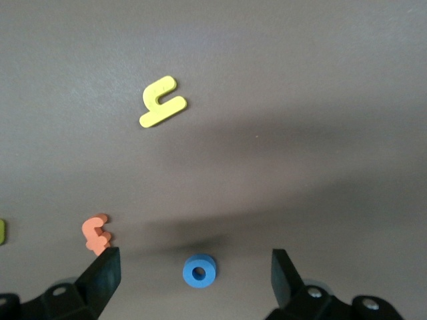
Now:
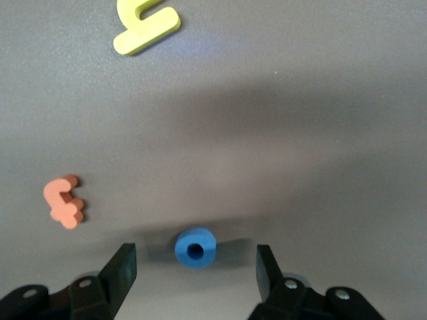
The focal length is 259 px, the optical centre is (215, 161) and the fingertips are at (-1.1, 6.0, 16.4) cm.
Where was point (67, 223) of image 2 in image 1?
[98, 251]
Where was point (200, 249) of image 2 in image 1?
[203, 271]
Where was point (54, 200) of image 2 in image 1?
[89, 234]
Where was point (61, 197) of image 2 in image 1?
[95, 231]
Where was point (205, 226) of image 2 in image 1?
[207, 252]
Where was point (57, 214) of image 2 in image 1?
[91, 244]
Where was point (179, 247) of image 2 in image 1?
[186, 270]
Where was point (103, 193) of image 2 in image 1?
[126, 227]
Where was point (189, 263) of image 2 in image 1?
[194, 283]
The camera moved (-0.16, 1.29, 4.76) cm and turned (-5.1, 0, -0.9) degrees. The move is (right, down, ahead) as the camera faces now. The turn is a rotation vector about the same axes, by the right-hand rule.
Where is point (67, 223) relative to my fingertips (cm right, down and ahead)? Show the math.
In image 1: (98, 251)
Lens distortion: small
Corrected for the turn = (98, 251) rotated by (5.1, 0, 0.9) degrees = (100, 224)
Shift in x = 100 - 67 = 33 px
Pixels from centre = 100 - 215 = -115 px
Depth = (focal length * move right - pixels from centre * move ahead) / shift = (259 * (-0.16) - (-115) * 4.76) / 33 = (-41.44 - (-547.4)) / 33 = 505.96 / 33 = 15.3 cm
Right of the camera = (x - centre x) * depth / focal length = (67 - 215) * 15.3 / 259 = -8.7 cm
Down from the camera = (y - centre y) * depth / focal length = (223 - 161) * 15.3 / 259 = 3.7 cm
From the fingertips = (right, down, depth) - fingertips = (-8.7, 3.7, 15.3) - (-1.1, 6.0, 16.4) = (-7.6, -2.3, -1.1) cm
Would closing now pinch that exact spot? no
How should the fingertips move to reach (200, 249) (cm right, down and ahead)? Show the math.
In image 1: (203, 271)
Lens distortion: small
Corrected for the turn = (203, 271) rotated by (5.1, 0, 0.9) degrees = (202, 245)
Shift in y = 245 - 249 = -4 px, too small to triangulate
Depth by eye ≈ 16.3 cm
Right of the camera = (x - centre x) * depth / focal length = (200 - 215) * 16.3 / 259 = -0.9 cm
Down from the camera = (y - centre y) * depth / focal length = (249 - 161) * 16.3 / 259 = 5.5 cm
From the fingertips = (right, down, depth) - fingertips = (-0.9, 5.5, 16.3) - (-1.1, 6.0, 16.4) = (0.2, -0.5, -0.1) cm
Would closing now pinch that exact spot? yes
